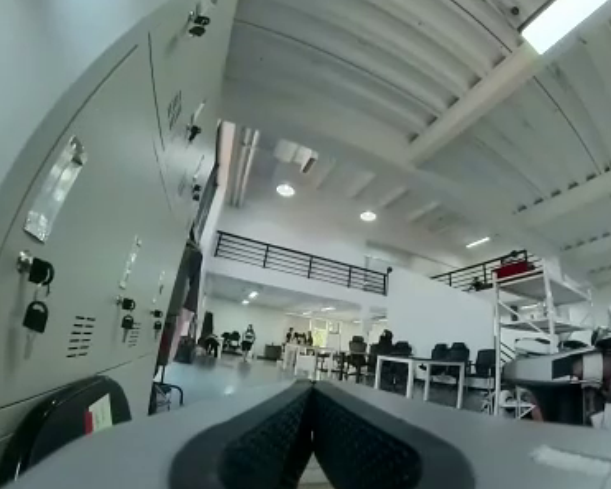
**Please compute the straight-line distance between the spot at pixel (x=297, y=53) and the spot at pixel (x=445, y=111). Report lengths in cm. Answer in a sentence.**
As the crow flies, the spot at pixel (x=297, y=53) to the spot at pixel (x=445, y=111) is 122.4 cm.

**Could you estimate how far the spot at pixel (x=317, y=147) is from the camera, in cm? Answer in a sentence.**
From the viewpoint of this photo, the spot at pixel (x=317, y=147) is 203.0 cm away.

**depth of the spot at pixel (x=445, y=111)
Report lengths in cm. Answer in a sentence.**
The spot at pixel (x=445, y=111) sits 173.4 cm from the camera.

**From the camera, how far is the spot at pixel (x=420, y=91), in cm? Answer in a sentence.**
From the viewpoint of this photo, the spot at pixel (x=420, y=91) is 163.9 cm away.

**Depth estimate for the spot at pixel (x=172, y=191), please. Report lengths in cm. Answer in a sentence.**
The spot at pixel (x=172, y=191) sits 60.6 cm from the camera.

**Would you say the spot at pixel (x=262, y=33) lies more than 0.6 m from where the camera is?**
Yes.

